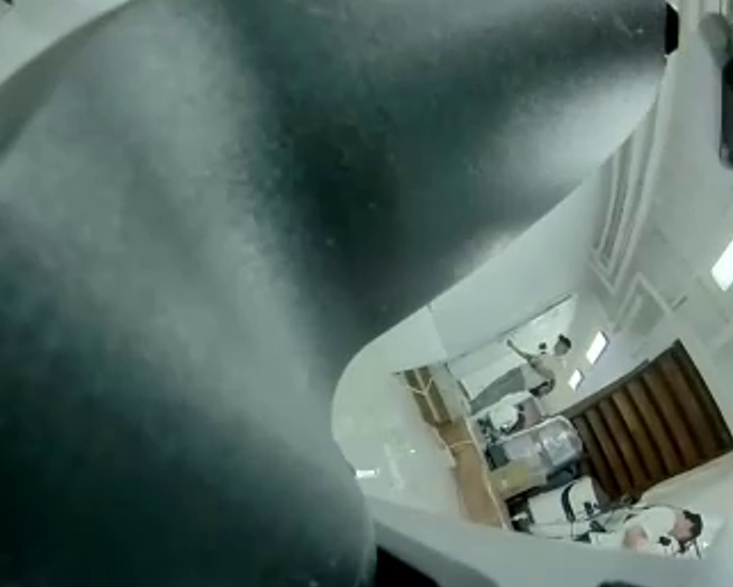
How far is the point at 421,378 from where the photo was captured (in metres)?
3.49

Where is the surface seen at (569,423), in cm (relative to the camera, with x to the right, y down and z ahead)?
(247.2, 144.8, 392.7)

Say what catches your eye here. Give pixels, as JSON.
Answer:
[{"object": "nozzle", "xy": [206, 270]}]

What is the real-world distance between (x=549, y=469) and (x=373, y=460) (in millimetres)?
3176

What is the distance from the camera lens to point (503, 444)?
13.333 feet

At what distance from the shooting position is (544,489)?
3731mm

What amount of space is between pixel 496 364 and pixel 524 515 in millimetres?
2159

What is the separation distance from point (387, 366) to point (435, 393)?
93.0 centimetres

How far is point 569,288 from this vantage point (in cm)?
462.2

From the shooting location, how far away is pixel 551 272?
403.6 cm

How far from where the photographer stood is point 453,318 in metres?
3.98

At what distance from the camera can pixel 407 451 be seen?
2127mm

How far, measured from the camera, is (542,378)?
4219 millimetres

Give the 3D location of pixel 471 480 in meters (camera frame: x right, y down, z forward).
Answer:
(1.096, 1.759, 3.176)
